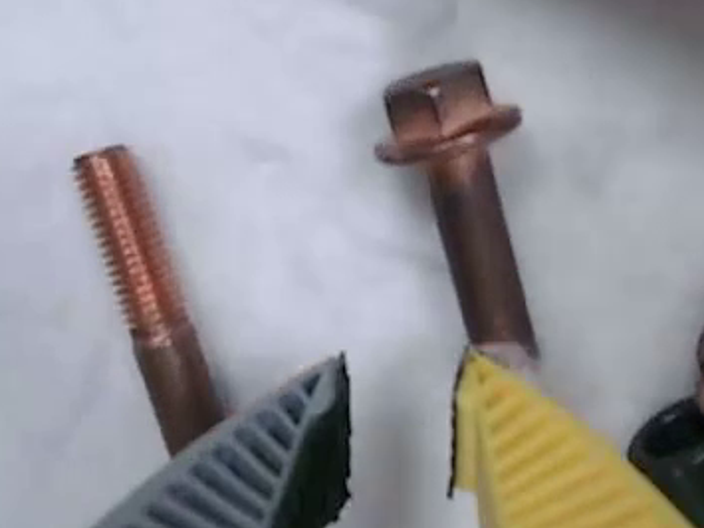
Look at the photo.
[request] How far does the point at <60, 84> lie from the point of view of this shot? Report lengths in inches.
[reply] It's 5.3 in away.
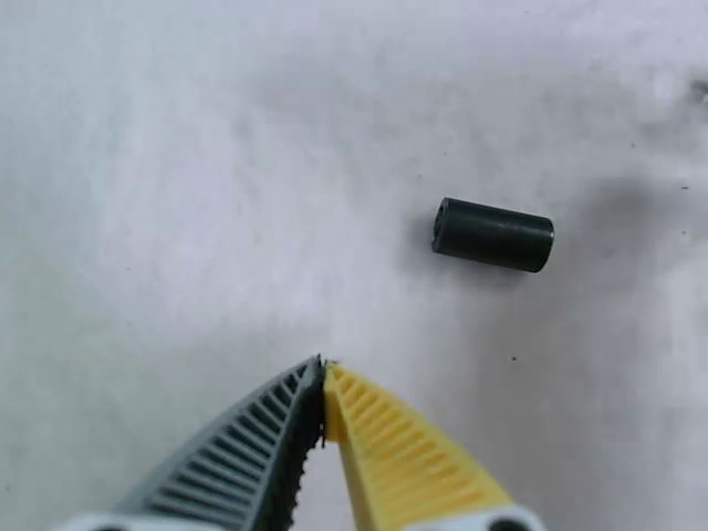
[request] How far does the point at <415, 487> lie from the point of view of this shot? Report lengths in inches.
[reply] It's 3.3 in away.
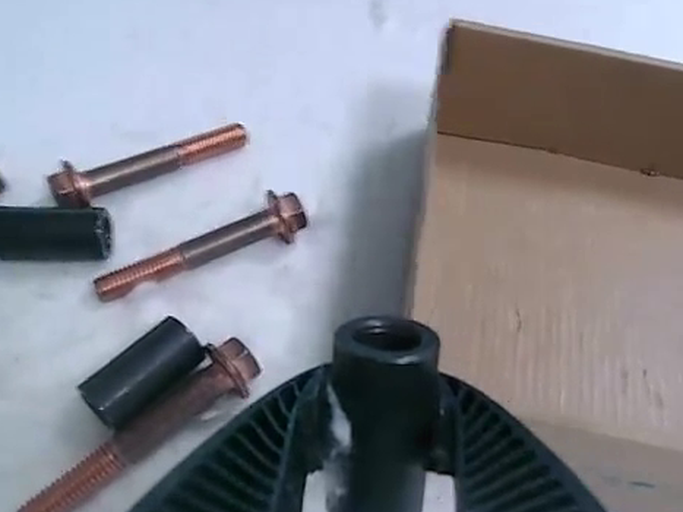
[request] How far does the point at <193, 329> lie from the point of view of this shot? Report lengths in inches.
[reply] It's 8.5 in away.
